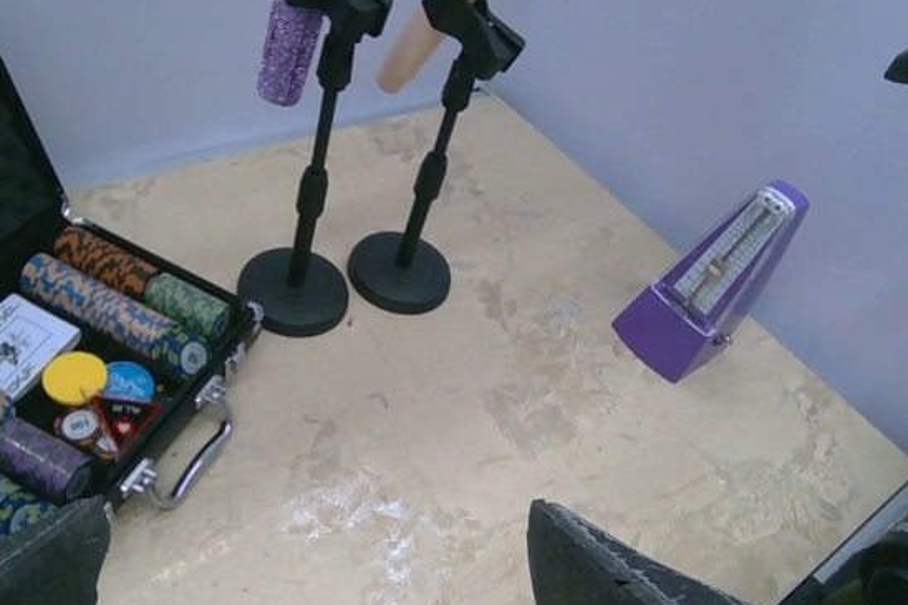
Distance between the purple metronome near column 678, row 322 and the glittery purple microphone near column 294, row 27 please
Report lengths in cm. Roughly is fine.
Around 46 centimetres, point to point.
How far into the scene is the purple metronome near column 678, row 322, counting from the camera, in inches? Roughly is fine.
Roughly 28 inches from the viewpoint.
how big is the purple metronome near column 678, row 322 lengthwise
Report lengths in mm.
Estimated 204 millimetres.
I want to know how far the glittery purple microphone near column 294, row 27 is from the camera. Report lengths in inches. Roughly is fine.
Roughly 20 inches.
